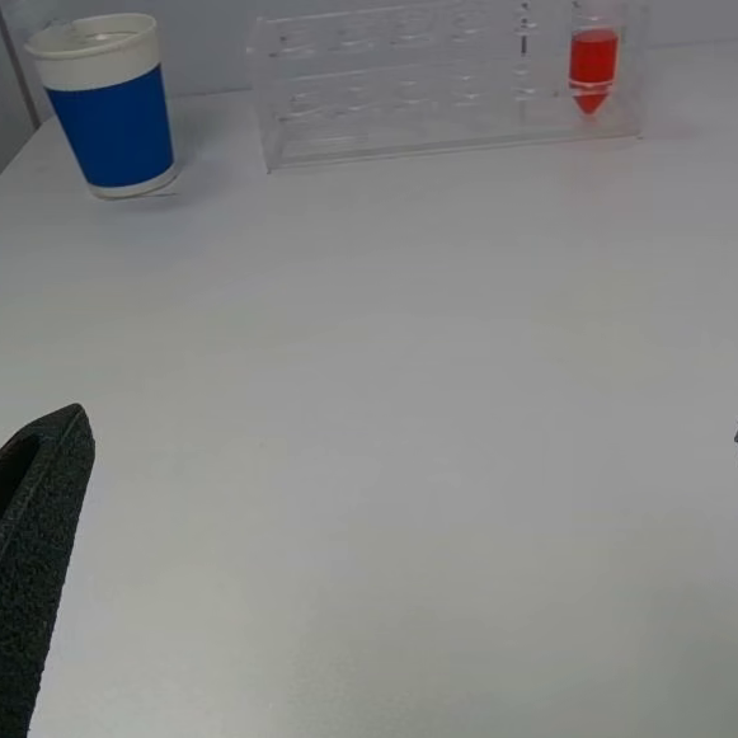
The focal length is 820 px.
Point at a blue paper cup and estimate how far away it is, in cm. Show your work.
Pixel: (94, 55)
Endpoints: (57, 114), (165, 99)
Span in pixels = √((165 - 57)² + (114 - 99)²) = 109 px
Real span ≈ 6.4 cm
Depth = focal length · real span / span in pixels = 820 · 6.4 / 109 = 48.1 cm
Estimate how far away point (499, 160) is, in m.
0.495
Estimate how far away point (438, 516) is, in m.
0.285
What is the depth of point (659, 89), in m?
0.556
